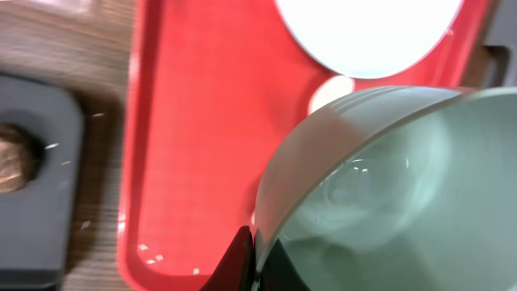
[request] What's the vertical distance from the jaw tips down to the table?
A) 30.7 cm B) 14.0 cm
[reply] B) 14.0 cm
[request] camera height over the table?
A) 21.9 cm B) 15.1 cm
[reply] A) 21.9 cm
